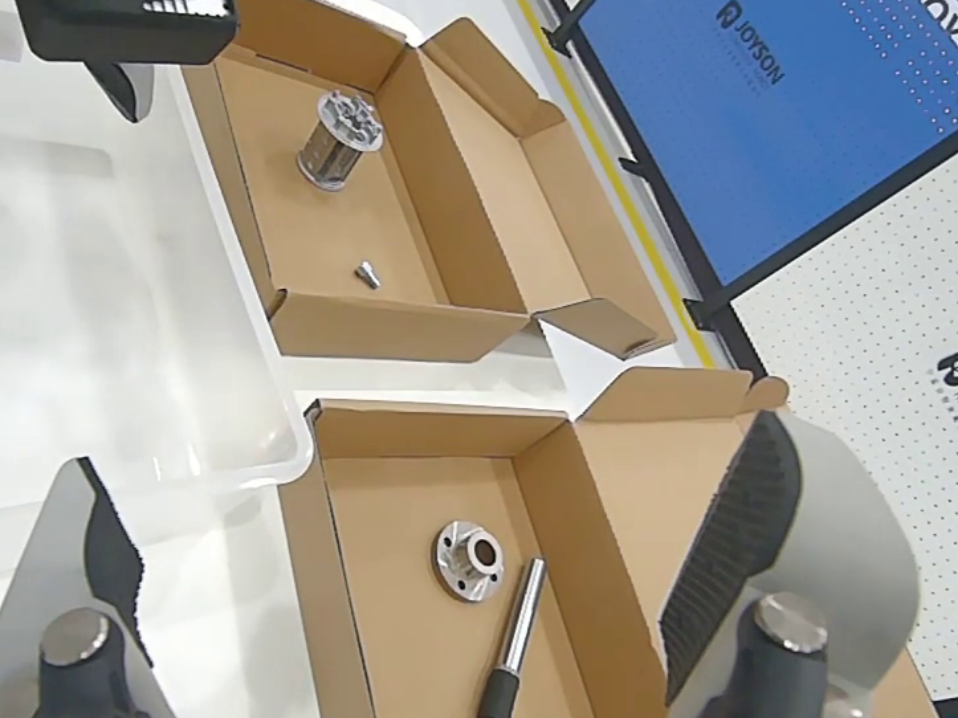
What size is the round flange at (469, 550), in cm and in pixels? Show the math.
True size ≈ 4.9 cm
Opposite edges: (469, 522), (469, 600)
Apparent size = 600 - 522 = 78 px
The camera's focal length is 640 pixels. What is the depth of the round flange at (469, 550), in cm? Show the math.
Depth = focal length * true size / apparent size = 640 * 4.9 / 78 = 40.2 cm
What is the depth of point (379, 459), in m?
0.428
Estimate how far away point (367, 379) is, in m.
0.484
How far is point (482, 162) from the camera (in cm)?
66.3
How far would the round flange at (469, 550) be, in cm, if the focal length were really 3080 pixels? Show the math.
Depth = focal length * true size / apparent size = 3080 * 4.9 / 78 = 193.5 cm
